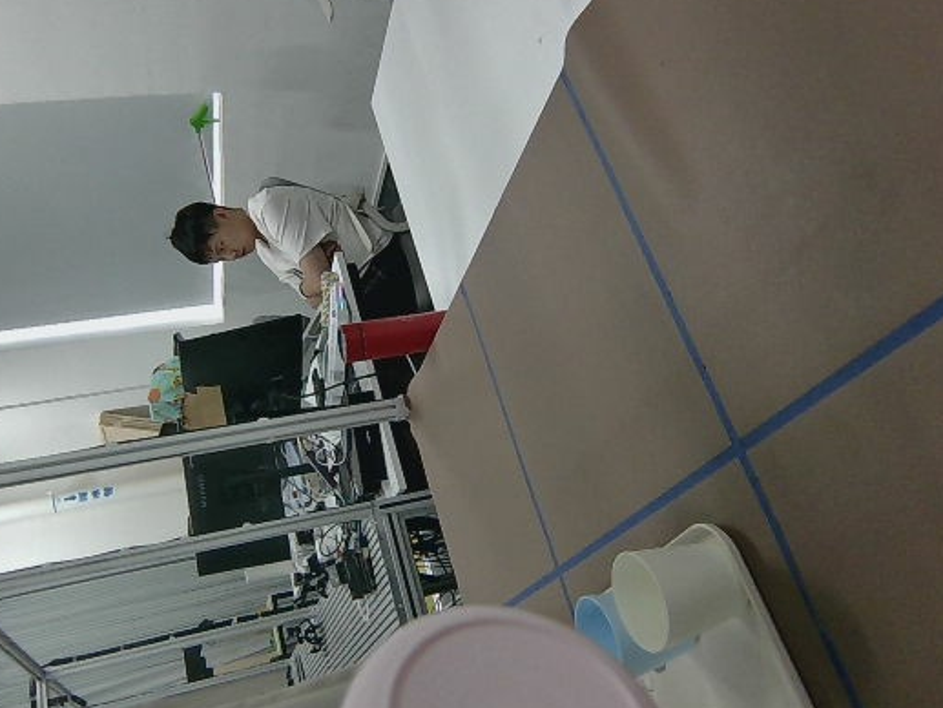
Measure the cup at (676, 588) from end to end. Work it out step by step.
Real size ≈ 9.7 cm
Endpoints: (620, 611), (734, 566)
Size in pixels = sqrt((734 - 620)^2 + (611 - 566)^2) = 123 px
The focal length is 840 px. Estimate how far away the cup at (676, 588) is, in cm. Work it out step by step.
Depth = focal length * real size / size in pixels = 840 * 9.7 / 123 = 66.2 cm
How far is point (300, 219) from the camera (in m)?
2.639
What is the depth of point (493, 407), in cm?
111.0
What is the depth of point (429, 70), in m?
1.452
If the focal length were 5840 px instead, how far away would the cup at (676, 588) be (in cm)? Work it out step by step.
Depth = focal length * real size / size in pixels = 5840 * 9.7 / 123 = 460.6 cm
